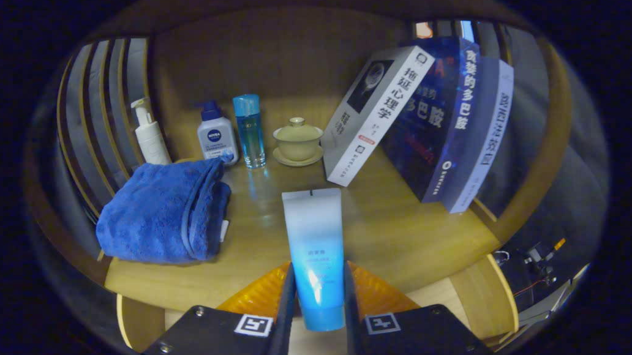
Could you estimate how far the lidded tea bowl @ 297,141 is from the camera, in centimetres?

29.3

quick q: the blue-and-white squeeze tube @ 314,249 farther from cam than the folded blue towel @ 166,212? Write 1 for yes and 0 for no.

0

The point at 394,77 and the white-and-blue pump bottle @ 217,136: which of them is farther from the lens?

white-and-blue pump bottle @ 217,136

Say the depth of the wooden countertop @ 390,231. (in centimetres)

21.0

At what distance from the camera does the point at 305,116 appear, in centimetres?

38.1

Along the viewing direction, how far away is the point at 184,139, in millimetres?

350

